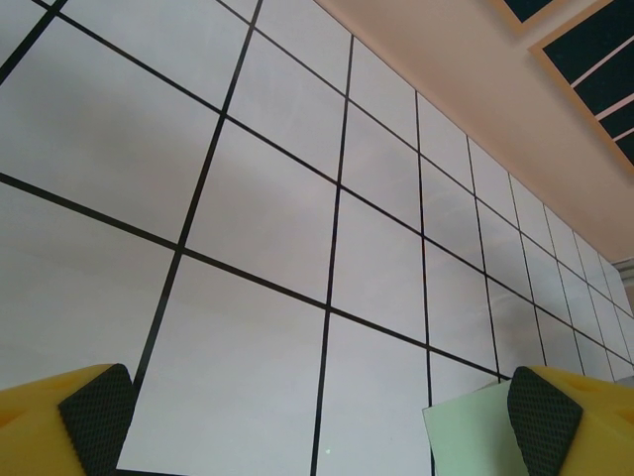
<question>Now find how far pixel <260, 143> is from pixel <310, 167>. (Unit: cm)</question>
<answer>around 4.3 centimetres</answer>
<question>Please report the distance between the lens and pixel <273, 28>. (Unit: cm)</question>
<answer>around 32.0 centimetres</answer>
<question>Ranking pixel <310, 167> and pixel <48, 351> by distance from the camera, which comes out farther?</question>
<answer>pixel <310, 167></answer>
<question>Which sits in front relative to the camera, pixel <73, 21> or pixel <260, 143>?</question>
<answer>pixel <73, 21></answer>
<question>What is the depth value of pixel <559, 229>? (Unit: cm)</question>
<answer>around 60.5 centimetres</answer>
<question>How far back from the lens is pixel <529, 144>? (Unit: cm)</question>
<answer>around 54.4 centimetres</answer>
